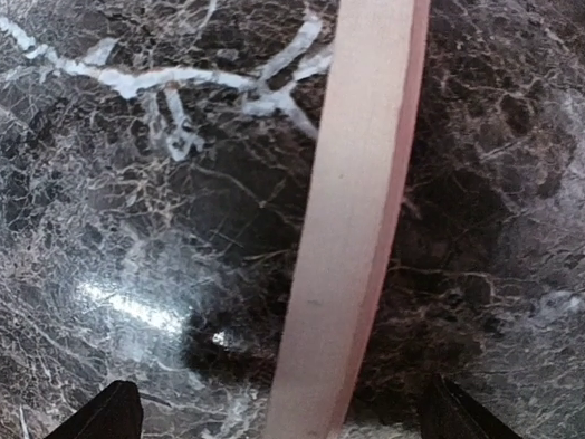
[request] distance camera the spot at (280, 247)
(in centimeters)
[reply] 10.0 centimetres.
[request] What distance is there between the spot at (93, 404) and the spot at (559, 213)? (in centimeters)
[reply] 12.7 centimetres.
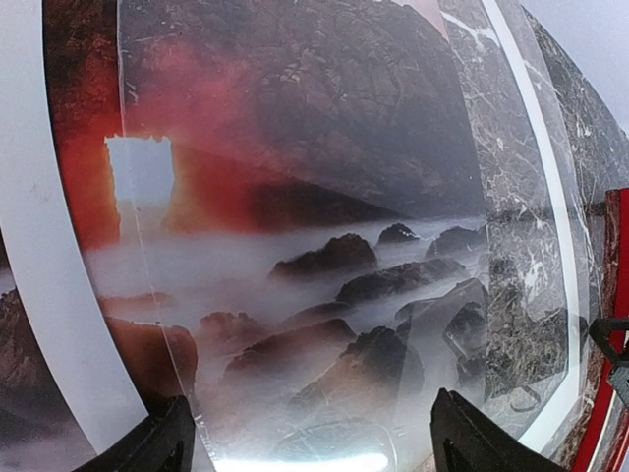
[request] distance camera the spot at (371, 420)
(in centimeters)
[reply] 12.1 centimetres.
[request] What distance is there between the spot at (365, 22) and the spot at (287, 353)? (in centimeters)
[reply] 14.1 centimetres.
